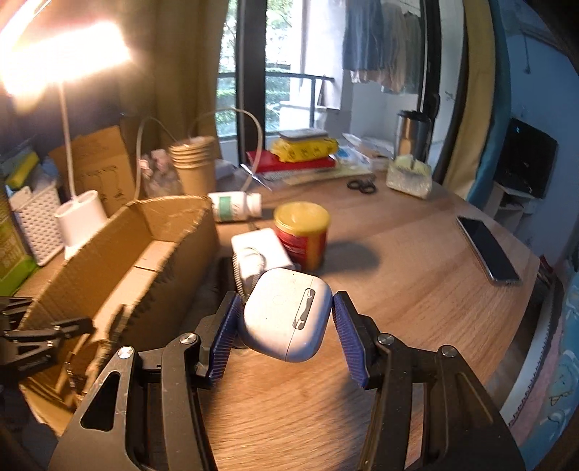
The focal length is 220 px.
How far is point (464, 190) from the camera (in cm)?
76.8
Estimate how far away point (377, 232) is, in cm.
30.3
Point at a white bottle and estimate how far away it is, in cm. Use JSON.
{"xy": [230, 205], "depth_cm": 30.1}
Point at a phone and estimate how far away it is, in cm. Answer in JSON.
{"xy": [477, 237], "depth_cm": 26.9}
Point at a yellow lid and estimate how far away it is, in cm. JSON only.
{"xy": [300, 218], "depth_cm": 22.0}
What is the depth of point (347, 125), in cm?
207.0
